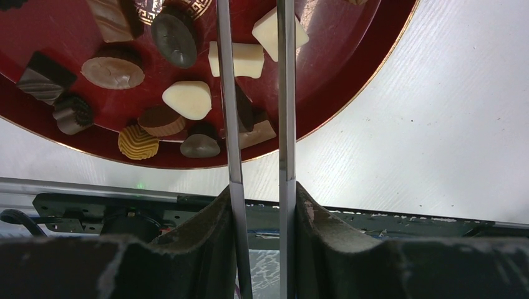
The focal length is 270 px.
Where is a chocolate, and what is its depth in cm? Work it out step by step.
Location: (173, 32)
Edge pixels: (155, 43), (195, 32)
Apparent size = sqrt((195 - 155)**2 + (43 - 32)**2) = 41 px
Physical size ~ 2.6 cm
Distance from the camera = focal length * physical size / apparent size = 270 * 2.6 / 41 = 17.1 cm
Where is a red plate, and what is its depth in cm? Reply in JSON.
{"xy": [52, 27], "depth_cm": 16.9}
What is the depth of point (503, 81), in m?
0.232
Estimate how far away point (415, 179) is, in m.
0.324
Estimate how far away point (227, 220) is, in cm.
9.3
